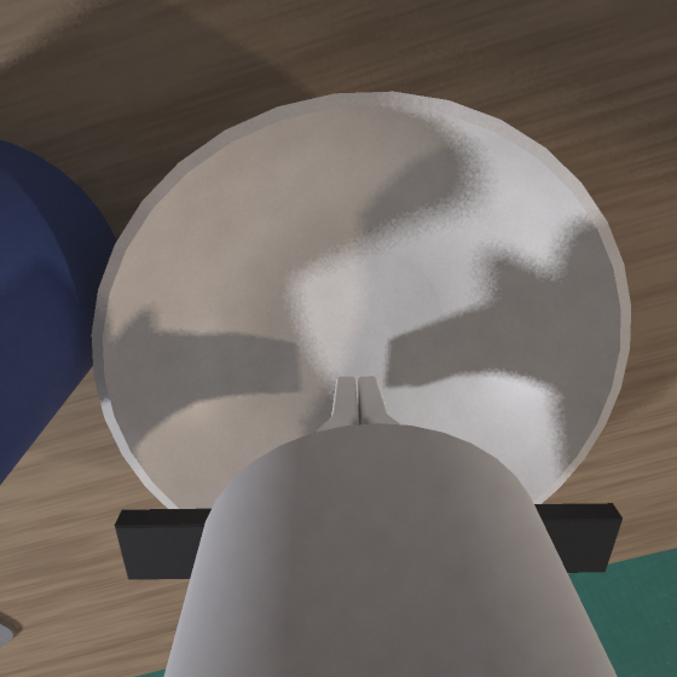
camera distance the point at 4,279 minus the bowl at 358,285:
-6.8 cm.
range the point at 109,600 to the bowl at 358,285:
19.2 cm.
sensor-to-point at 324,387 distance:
20.1 cm.
